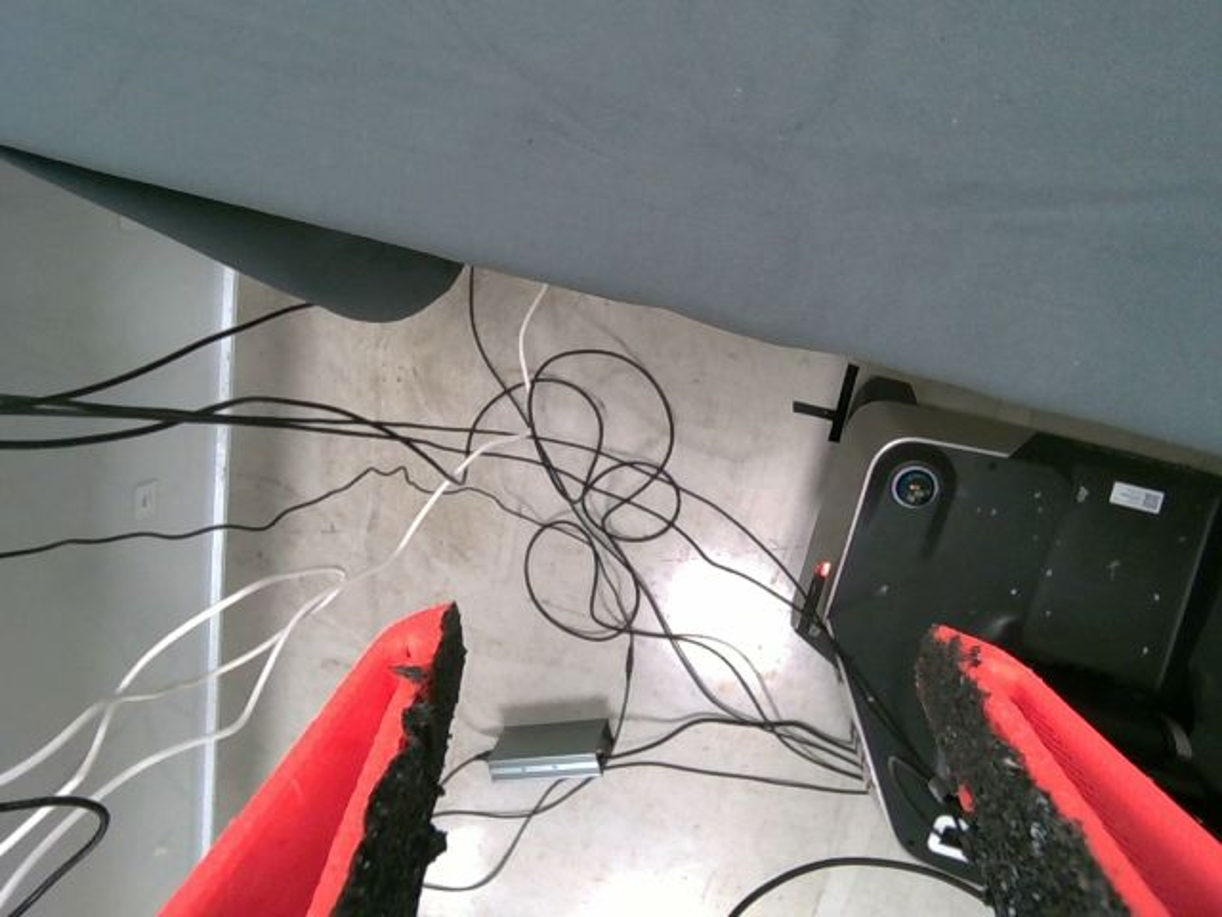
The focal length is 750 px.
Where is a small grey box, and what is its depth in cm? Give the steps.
Position in the image: (545, 749)
Endpoints: (490, 752), (609, 747)
Span in pixels = sqrt((609 - 490)**2 + (752 - 747)**2) = 119 px
Real span ~ 22.5 cm
Depth = focal length * real span / span in pixels = 750 * 22.5 / 119 = 141.8 cm
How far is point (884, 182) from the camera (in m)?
0.23
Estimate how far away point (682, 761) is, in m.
1.41
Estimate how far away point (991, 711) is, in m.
0.08
